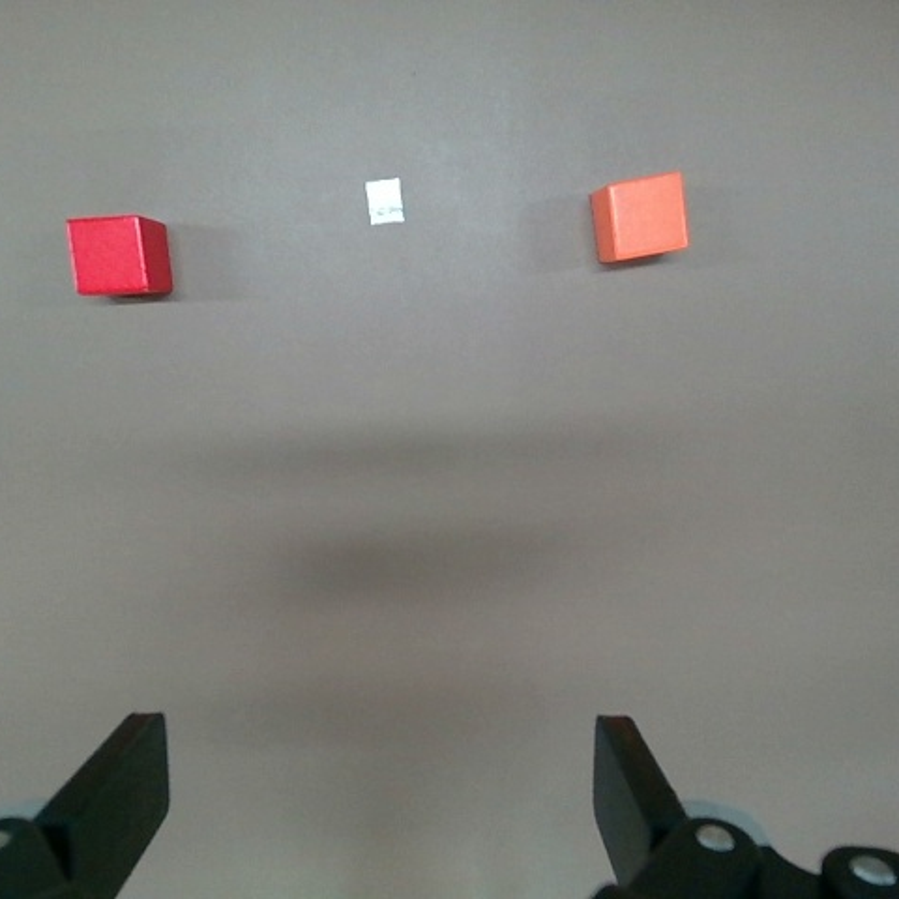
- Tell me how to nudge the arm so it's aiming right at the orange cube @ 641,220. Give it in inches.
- 5.9 in right, then 7.5 in up
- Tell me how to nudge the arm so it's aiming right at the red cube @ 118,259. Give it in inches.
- 7.8 in left, then 6.5 in up
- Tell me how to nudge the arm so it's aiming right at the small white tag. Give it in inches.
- 0.9 in left, then 8.4 in up
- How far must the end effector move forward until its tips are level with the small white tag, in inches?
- roughly 14.6 in
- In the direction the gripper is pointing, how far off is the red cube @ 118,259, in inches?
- roughly 13.2 in
